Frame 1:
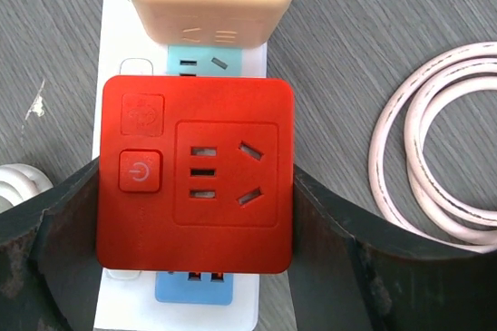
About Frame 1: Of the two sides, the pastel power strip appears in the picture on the left.
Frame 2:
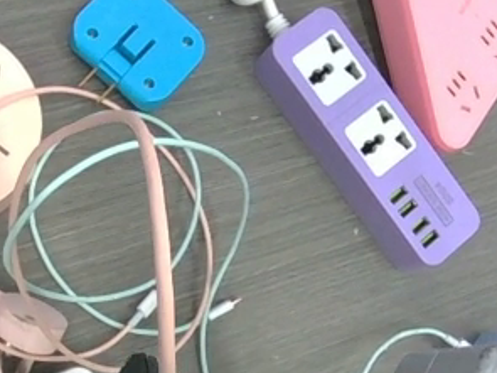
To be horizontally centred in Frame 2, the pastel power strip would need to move left.
